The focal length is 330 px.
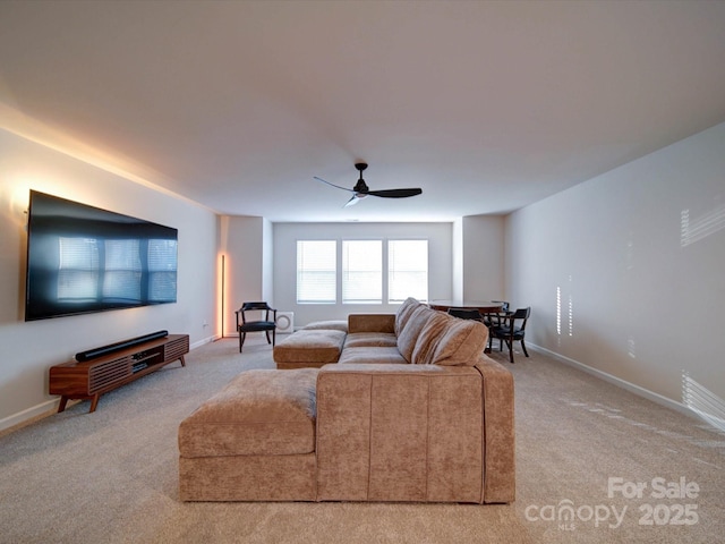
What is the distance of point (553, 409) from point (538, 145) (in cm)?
247

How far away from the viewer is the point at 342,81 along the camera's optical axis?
83.3 inches

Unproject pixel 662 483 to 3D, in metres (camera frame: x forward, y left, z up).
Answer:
(1.97, -1.78, -1.26)

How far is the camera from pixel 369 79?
2.10 metres

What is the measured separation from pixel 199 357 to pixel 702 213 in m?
6.13

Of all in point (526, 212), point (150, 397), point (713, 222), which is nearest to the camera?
point (713, 222)

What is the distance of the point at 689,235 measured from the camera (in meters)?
2.99

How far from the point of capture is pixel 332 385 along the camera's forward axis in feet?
5.71

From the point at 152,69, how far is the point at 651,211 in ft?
14.6

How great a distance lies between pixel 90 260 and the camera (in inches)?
132

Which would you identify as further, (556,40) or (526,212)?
(526,212)

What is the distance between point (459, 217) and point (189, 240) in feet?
17.0

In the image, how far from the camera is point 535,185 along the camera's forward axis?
4512mm

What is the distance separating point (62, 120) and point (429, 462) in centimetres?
359

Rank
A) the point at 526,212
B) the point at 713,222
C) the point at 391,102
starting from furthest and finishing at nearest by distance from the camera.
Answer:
1. the point at 526,212
2. the point at 713,222
3. the point at 391,102

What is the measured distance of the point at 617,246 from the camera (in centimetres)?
378

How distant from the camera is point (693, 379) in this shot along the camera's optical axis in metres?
2.93

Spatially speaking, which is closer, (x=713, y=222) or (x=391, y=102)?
(x=391, y=102)

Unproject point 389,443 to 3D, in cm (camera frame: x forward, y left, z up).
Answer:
(174, -14, -90)

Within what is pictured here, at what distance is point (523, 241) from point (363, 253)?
337 centimetres

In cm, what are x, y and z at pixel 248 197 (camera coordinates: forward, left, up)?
(523, 180, 117)

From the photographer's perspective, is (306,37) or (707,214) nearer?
(306,37)

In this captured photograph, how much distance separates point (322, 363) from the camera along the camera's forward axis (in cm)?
354
